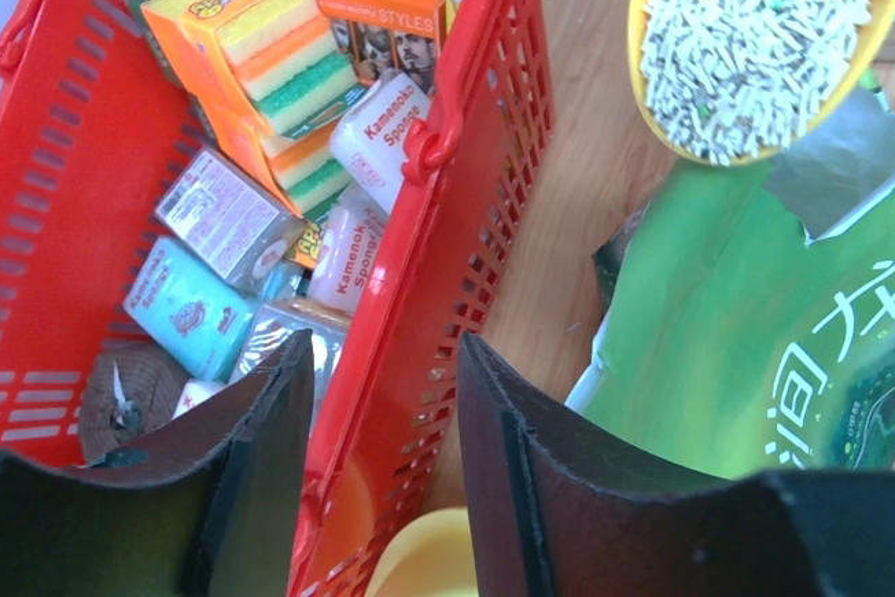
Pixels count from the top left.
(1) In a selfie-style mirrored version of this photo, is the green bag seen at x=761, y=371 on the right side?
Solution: no
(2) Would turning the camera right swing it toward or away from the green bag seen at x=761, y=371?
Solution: toward
